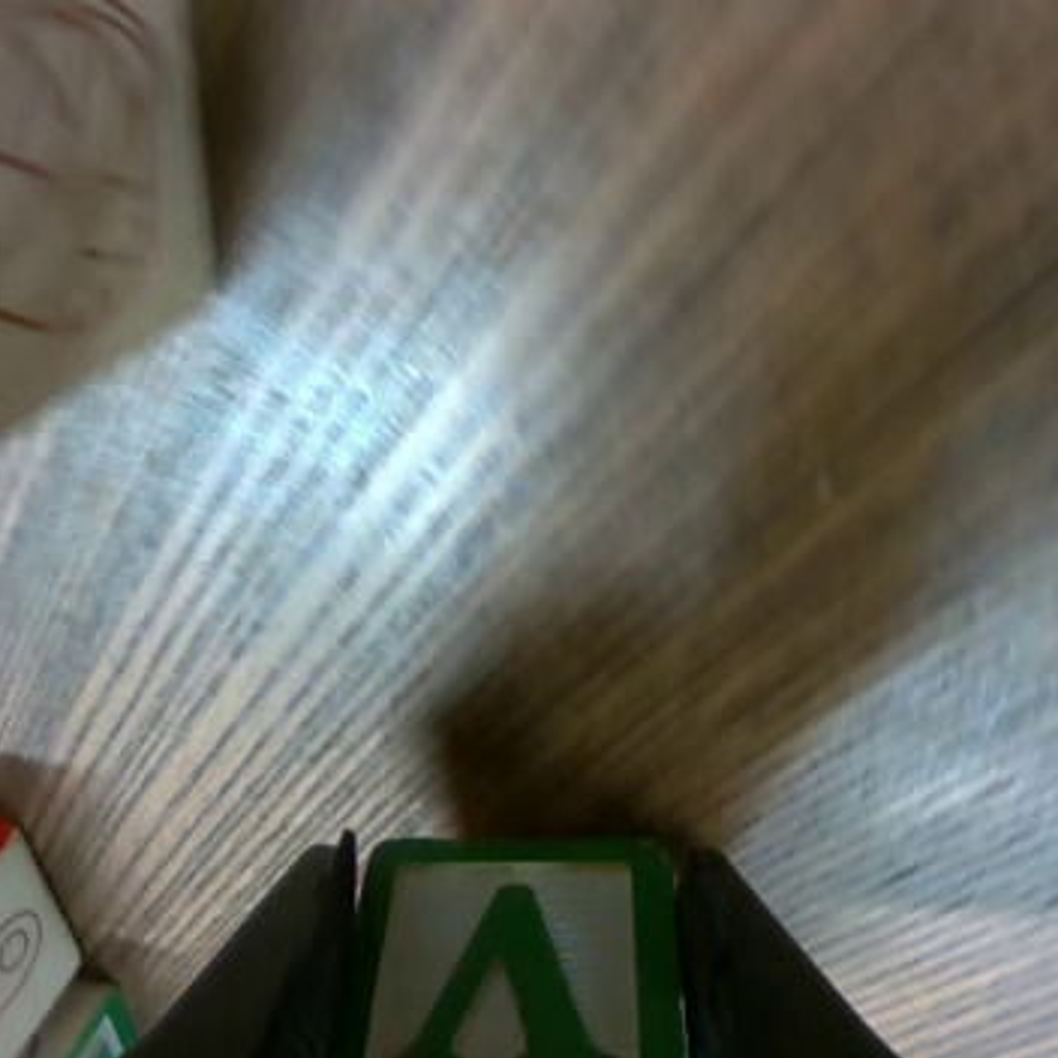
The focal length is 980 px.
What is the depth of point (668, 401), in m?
0.072
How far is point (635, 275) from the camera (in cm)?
6.7
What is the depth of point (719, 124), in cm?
6.1
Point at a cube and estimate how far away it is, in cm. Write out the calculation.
Position in the image: (518, 930)
Opposite edges: (356, 961), (674, 961)
Apparent size = 674 - 356 = 318 px
Physical size ≈ 2.7 cm
Distance = focal length · physical size / apparent size = 980 · 2.7 / 318 = 8.3 cm
